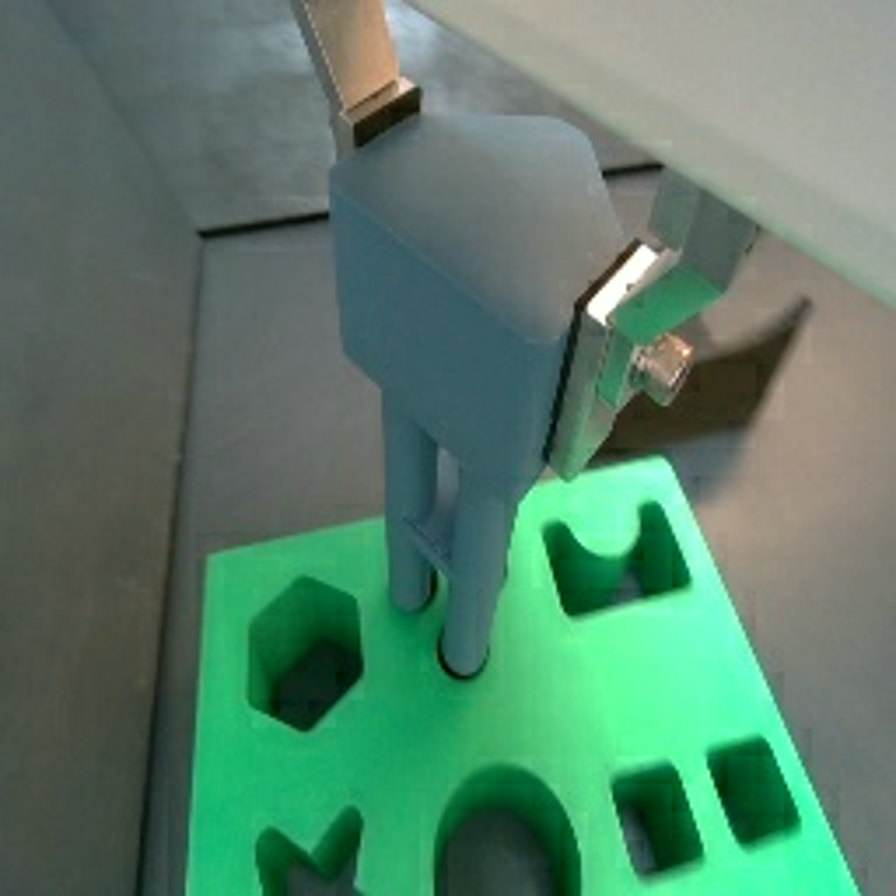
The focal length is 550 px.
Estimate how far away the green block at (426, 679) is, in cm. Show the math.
Actual size ≈ 23.3 cm
Endpoints: (201, 679), (761, 679)
Apparent size = 761 - 201 = 560 px
Distance from the camera = focal length × actual size / apparent size = 550 × 23.3 / 560 = 22.9 cm
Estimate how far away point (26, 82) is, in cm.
36.0
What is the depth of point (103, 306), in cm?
34.0
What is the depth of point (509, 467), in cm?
13.1
